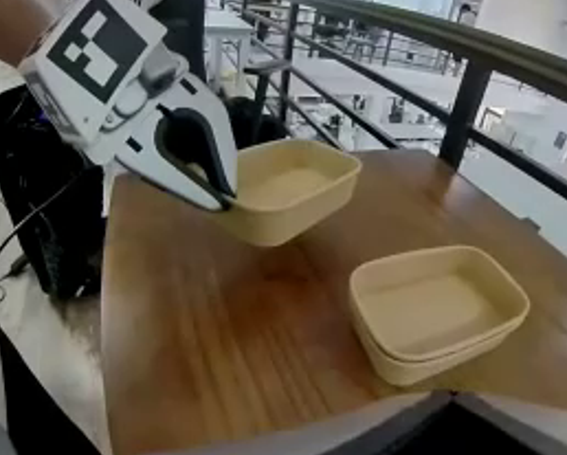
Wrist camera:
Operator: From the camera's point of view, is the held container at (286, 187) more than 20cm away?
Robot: Yes
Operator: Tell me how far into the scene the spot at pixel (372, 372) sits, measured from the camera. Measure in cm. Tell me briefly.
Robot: Close to 28.9cm.
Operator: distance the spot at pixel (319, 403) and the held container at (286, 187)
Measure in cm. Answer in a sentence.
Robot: My estimate is 26.5cm.
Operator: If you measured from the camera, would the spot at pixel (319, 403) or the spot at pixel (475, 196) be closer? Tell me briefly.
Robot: Going with the spot at pixel (319, 403).
